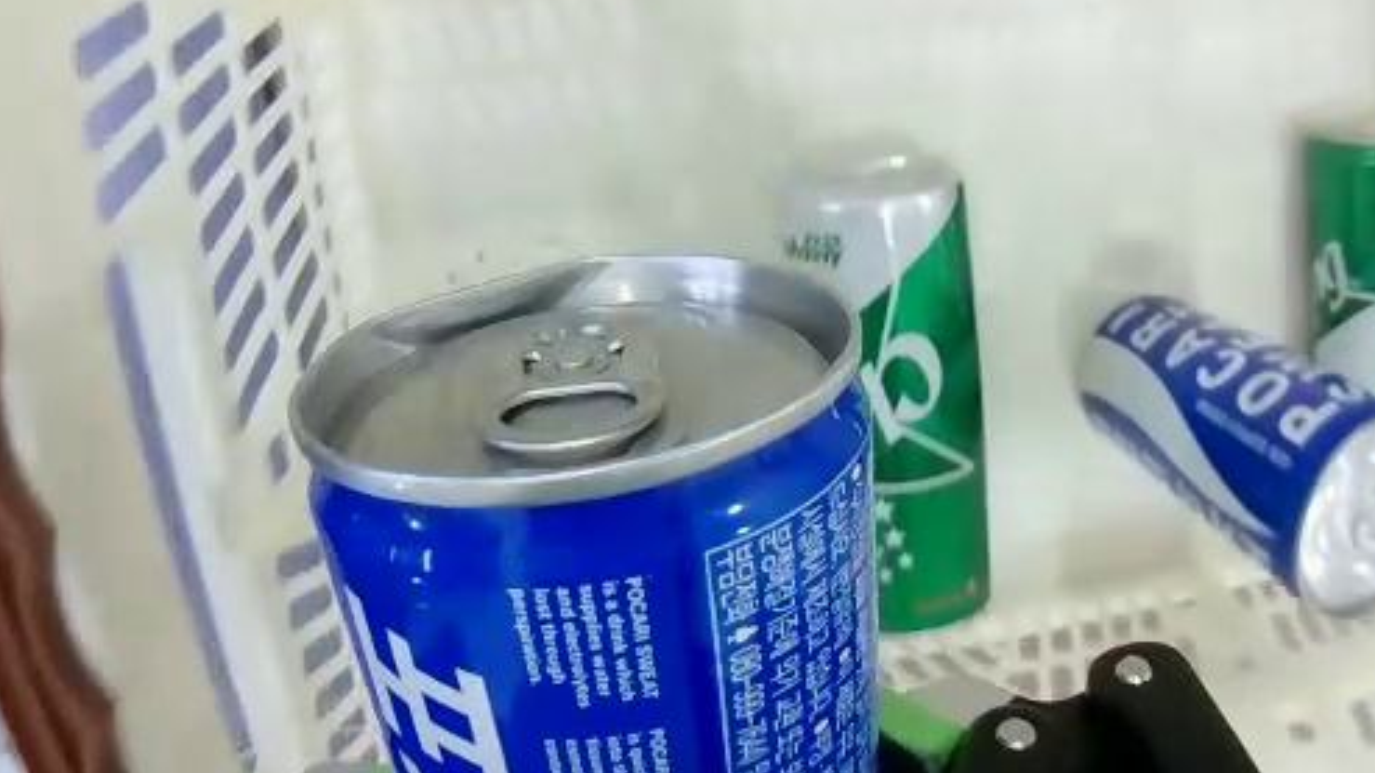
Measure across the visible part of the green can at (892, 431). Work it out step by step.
Actual size ≈ 14.3 cm
Opposite edges: (866, 149), (911, 629)
Apparent size = √((911 - 866)² + (629 - 149)²) = 482 px
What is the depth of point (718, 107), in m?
0.29
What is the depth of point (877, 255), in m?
0.25
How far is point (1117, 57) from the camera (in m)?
0.28
